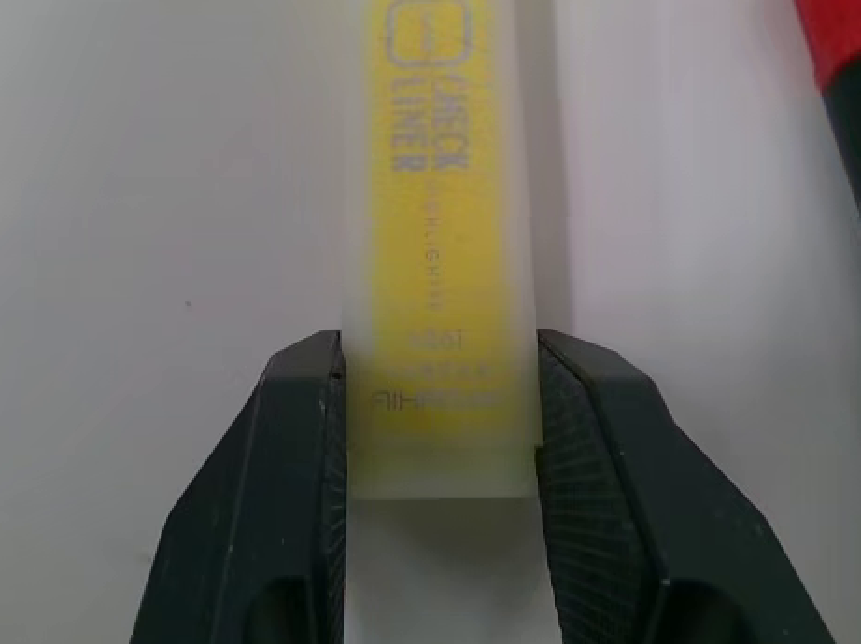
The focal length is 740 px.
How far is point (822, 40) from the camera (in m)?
0.10
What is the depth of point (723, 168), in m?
0.11
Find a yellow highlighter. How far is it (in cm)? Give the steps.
Location: (439, 335)
Endpoints: (347, 180), (526, 175)
Size in pixels = sqrt((526 - 347)**2 + (180 - 175)**2) = 179 px
Real size ~ 2.2 cm
Depth = focal length * real size / size in pixels = 740 * 2.2 / 179 = 9.1 cm
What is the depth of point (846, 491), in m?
0.09
